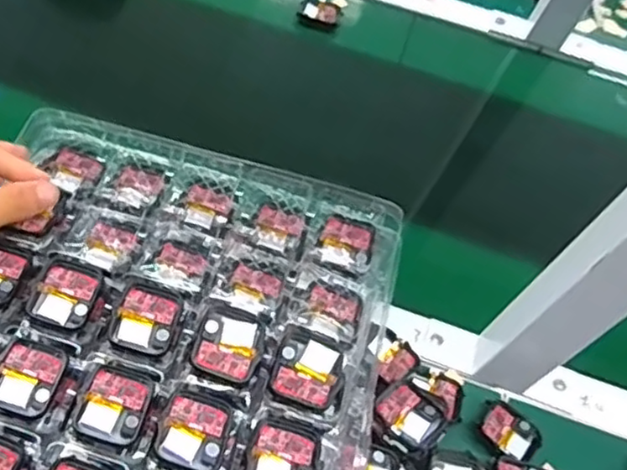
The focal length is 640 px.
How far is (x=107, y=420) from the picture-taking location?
0.32m

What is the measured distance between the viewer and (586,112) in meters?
0.83

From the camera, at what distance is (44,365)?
331mm

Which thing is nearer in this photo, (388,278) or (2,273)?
(2,273)

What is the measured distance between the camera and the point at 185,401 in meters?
0.34

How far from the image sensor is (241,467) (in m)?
0.32

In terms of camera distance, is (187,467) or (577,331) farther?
(577,331)

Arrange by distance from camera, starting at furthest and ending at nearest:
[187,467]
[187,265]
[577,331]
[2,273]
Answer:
1. [577,331]
2. [187,265]
3. [2,273]
4. [187,467]

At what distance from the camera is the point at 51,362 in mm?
332

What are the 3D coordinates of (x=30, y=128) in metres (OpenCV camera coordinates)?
(-0.203, -0.075, 0.441)

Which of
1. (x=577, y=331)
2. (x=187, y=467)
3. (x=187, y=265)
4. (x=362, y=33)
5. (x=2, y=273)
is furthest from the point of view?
(x=362, y=33)

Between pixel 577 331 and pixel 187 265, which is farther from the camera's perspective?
pixel 577 331

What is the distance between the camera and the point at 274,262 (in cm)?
41.6

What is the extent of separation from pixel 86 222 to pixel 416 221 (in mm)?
698

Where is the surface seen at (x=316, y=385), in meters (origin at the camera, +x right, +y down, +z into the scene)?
(0.000, 0.086, 0.361)

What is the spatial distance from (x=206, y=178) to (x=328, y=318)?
0.436 ft

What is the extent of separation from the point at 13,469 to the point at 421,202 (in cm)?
80.6

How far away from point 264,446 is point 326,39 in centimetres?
54.7

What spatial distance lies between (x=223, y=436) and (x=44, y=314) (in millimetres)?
126

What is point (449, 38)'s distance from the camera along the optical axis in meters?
0.82

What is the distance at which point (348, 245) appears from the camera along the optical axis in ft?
1.46

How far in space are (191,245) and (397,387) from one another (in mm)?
173

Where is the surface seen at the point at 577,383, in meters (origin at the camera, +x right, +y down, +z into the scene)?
(0.201, 0.122, 0.544)
